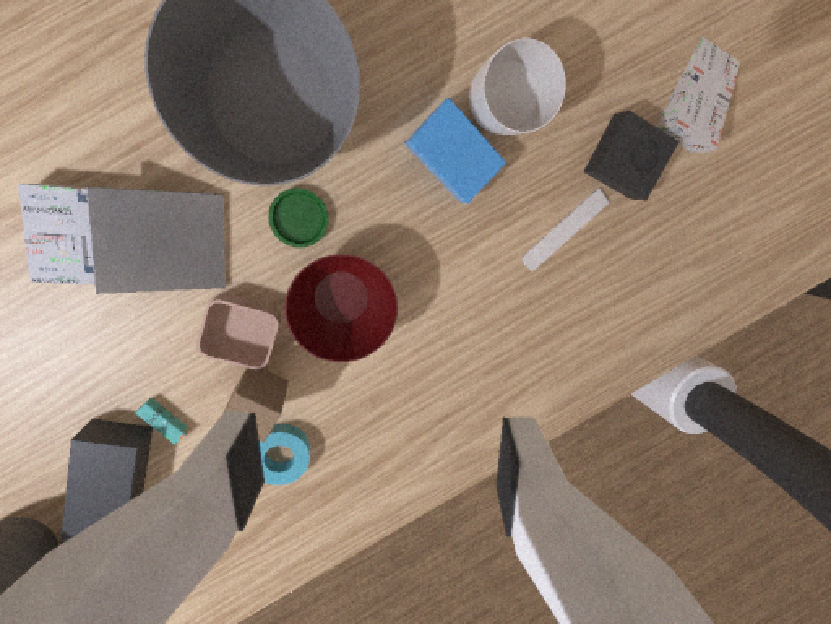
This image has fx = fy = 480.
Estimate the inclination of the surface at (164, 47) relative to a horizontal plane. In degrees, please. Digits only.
87
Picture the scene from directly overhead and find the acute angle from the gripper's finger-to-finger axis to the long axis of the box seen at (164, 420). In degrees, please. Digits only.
49
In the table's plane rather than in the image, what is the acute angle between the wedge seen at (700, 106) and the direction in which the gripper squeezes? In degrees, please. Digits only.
67
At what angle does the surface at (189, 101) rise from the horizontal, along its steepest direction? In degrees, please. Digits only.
75
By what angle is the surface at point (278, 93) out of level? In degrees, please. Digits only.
0
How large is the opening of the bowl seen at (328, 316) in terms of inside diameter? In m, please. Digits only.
0.10
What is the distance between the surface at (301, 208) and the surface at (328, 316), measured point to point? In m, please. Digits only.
0.11
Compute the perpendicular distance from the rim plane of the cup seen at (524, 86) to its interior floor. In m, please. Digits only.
0.05
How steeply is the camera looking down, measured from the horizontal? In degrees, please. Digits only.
72
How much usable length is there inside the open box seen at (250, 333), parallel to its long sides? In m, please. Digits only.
0.06
